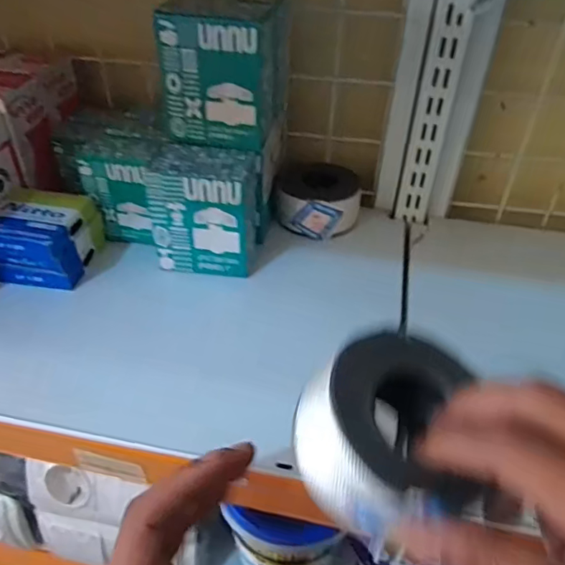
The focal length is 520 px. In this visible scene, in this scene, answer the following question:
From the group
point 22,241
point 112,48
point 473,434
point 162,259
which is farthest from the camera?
point 112,48

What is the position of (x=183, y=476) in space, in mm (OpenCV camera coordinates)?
(-45, 89, 232)

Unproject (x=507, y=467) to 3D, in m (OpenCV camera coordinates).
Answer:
(0.077, 0.064, 0.177)

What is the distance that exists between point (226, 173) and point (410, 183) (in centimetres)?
21.4

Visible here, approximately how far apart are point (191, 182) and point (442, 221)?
288 mm

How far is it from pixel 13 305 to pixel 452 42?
44.0 centimetres

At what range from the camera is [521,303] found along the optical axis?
19.25 inches

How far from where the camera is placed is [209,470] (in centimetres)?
24.1

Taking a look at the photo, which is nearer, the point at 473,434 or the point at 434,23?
the point at 473,434

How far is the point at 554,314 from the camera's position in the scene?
0.483 meters

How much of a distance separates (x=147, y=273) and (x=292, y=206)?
15.8 centimetres

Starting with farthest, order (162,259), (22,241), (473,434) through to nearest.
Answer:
1. (162,259)
2. (22,241)
3. (473,434)

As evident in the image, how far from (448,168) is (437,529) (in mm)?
410

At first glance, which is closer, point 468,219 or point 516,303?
point 516,303

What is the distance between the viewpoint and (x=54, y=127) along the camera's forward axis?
548 mm

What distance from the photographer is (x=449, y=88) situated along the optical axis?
0.476 metres

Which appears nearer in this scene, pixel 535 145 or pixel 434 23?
pixel 434 23

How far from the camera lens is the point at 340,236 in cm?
53.4

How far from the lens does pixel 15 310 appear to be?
1.472ft

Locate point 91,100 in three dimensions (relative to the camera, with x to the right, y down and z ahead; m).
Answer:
(-0.209, -0.197, 0.568)

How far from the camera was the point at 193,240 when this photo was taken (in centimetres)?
45.9

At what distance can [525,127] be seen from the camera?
20.41 inches

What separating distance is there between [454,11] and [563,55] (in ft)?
0.369
